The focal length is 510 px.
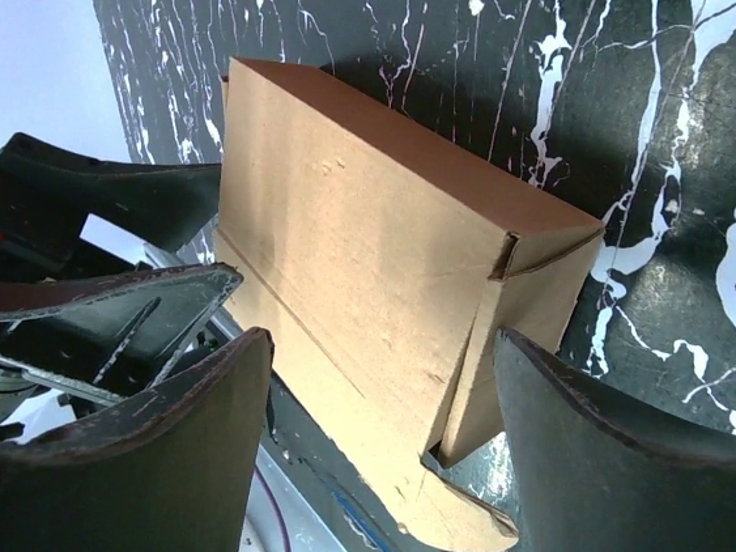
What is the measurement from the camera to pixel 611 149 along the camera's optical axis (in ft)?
0.51

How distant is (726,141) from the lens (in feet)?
0.42

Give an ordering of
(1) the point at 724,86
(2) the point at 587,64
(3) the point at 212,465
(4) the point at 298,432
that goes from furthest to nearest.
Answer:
(4) the point at 298,432 > (2) the point at 587,64 > (1) the point at 724,86 > (3) the point at 212,465

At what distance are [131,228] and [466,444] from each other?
0.23 meters

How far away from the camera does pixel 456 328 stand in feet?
0.49

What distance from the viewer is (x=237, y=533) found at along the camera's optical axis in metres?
0.11

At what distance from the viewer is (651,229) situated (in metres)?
0.15

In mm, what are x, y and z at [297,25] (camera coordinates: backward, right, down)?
(-274, -38, -134)

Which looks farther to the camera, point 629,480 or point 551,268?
point 551,268

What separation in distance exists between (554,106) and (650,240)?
5.3 centimetres

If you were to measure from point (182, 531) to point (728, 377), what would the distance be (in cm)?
15.0

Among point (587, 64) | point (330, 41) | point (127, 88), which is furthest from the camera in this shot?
point (127, 88)

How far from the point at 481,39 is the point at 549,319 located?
10.2 centimetres

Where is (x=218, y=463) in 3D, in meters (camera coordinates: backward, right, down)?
(-0.101, -0.029, 0.036)

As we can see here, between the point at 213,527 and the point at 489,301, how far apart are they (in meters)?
0.09

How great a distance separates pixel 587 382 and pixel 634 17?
10.5 centimetres

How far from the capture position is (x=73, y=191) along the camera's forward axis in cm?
27.5

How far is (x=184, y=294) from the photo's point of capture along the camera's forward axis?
224 millimetres

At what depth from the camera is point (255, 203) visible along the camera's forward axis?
0.781 ft

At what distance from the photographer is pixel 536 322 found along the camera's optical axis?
0.530 ft

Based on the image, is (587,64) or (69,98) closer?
(587,64)

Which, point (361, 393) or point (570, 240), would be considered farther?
point (361, 393)

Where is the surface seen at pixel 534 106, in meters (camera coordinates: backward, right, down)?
(-0.172, 0.057, -0.058)
